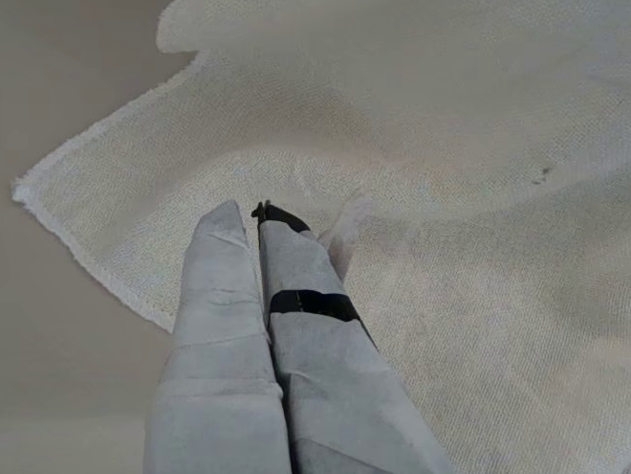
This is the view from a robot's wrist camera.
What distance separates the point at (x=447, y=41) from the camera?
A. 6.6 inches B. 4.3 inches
A. 6.6 inches
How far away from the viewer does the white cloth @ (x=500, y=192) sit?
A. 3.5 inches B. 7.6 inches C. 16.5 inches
B. 7.6 inches
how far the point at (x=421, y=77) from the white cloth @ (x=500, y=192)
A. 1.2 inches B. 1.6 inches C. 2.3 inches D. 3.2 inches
B. 1.6 inches
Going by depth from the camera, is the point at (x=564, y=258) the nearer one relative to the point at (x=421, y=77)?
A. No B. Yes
A. No
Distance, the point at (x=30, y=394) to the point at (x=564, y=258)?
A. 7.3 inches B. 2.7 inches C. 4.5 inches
A. 7.3 inches
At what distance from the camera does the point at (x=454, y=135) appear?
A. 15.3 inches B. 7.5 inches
B. 7.5 inches
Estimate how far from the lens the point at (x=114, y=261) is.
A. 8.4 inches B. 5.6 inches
A. 8.4 inches
